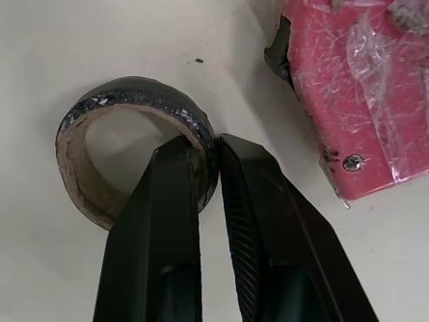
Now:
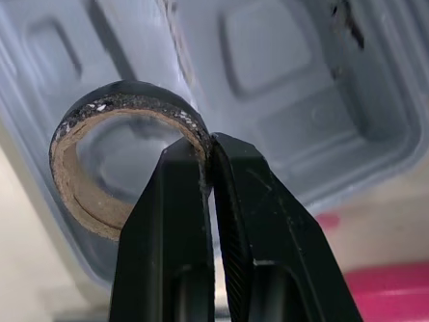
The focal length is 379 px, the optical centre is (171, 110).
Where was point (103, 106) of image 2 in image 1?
moved
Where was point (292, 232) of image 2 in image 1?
on the gripper
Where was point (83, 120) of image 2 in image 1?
moved
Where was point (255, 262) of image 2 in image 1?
on the gripper
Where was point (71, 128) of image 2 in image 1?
moved
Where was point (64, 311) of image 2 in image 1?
out of view
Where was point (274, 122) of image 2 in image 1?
out of view
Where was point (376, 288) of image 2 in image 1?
out of view
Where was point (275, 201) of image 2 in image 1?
on the gripper
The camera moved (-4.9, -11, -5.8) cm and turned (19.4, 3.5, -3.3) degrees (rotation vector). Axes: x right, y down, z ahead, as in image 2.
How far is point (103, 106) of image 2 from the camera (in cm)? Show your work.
In image 1: it moved, so can't triangulate
Estimated depth ≈ 8.1 cm
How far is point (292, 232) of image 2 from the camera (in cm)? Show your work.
In image 1: it moves with the camera, so can't triangulate
Estimated depth ≈ 6.4 cm
